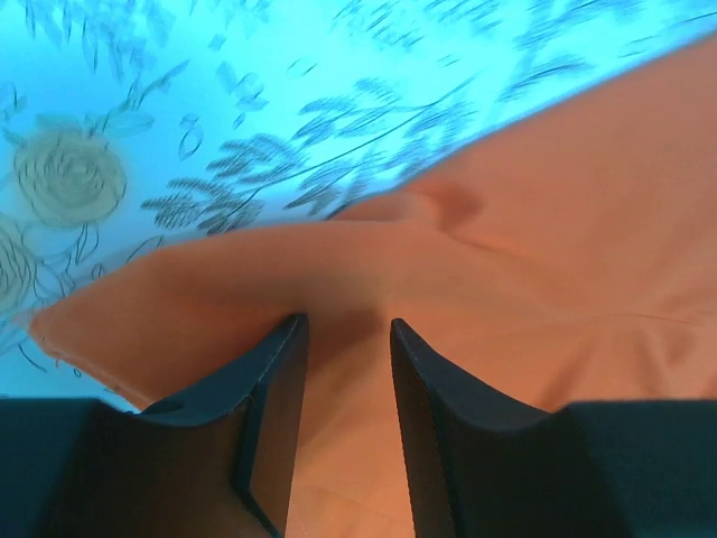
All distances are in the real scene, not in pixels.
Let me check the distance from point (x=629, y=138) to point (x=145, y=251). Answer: About 17.9 centimetres apart.
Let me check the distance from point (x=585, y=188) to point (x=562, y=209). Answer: About 1.2 centimetres apart.
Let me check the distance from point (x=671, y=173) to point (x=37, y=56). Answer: About 22.1 centimetres apart.
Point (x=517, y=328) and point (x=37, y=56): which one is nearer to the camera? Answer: It's point (x=37, y=56).
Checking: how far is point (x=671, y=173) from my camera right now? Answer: Point (x=671, y=173) sits about 17.7 centimetres away.
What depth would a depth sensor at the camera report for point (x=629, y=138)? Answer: Maybe 16.6 centimetres.
